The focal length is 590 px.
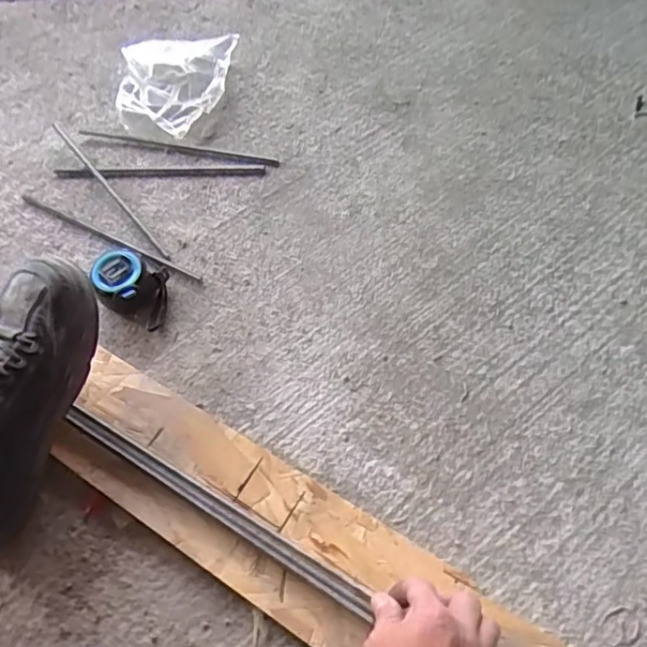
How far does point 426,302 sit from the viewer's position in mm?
622

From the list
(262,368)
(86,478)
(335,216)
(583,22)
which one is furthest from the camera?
(583,22)

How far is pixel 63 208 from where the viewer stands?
71.2cm

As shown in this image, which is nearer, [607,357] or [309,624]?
[309,624]

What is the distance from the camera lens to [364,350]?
1.960 ft

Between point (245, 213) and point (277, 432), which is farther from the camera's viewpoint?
point (245, 213)

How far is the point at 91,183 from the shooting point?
726mm

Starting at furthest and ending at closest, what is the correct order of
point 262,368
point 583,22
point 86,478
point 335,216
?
point 583,22, point 335,216, point 262,368, point 86,478

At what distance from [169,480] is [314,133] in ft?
1.51

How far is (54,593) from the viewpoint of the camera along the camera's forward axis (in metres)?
0.50

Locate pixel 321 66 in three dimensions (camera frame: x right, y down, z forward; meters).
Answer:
(-0.003, -0.361, 0.824)

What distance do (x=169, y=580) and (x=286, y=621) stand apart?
0.11 m

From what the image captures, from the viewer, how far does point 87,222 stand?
0.70m

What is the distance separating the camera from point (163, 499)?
0.52 meters

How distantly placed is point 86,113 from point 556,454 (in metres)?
0.72

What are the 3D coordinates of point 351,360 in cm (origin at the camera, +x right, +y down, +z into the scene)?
(2.8, 3.7, 59.3)

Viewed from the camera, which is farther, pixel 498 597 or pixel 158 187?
pixel 158 187

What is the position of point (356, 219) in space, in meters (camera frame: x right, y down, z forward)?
(0.039, -0.120, 0.682)

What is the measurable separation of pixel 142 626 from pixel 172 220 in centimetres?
42.6

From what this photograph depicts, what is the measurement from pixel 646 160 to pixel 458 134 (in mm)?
222

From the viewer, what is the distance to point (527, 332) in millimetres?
596

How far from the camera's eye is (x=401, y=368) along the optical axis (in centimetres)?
58.4

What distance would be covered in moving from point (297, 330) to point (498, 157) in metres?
0.33
